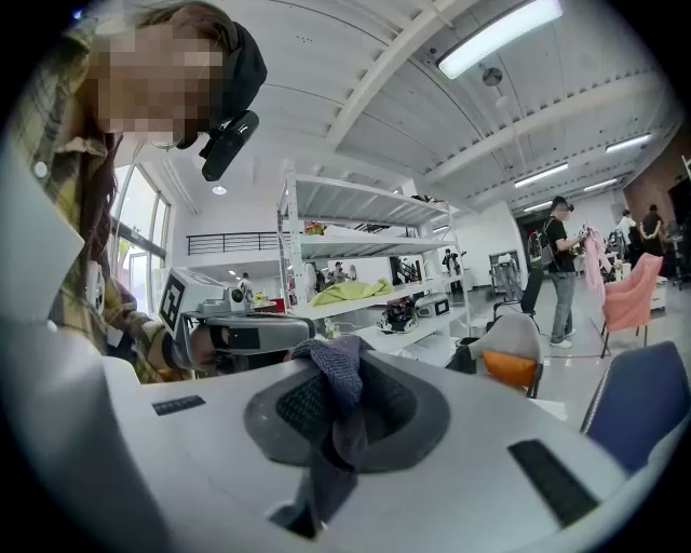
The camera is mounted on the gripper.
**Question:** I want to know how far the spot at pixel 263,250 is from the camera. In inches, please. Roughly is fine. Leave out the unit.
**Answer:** 267

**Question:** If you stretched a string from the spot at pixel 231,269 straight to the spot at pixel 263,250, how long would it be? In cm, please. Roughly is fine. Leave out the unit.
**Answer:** 183

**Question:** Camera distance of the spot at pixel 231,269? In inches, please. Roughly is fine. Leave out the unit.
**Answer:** 259

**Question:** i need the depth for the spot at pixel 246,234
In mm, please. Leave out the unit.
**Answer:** 6513

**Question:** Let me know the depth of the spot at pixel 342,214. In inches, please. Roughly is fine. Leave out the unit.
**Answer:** 65

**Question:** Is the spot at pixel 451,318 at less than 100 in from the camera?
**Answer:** yes

